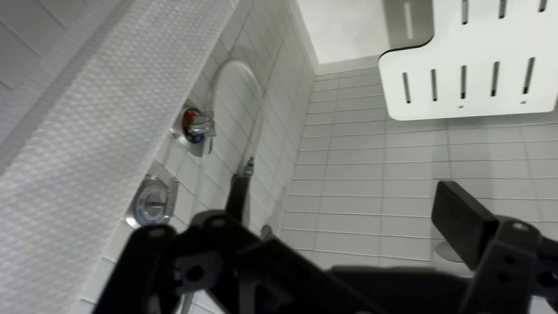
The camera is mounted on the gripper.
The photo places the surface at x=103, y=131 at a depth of 36 cm.
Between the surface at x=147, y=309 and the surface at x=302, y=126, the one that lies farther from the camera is the surface at x=302, y=126.
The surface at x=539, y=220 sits 96 cm from the camera.
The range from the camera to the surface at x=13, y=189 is 29 cm.
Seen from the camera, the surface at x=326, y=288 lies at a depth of 8 cm.
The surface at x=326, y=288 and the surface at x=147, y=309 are 4 cm apart.
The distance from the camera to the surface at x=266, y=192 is 118 cm.
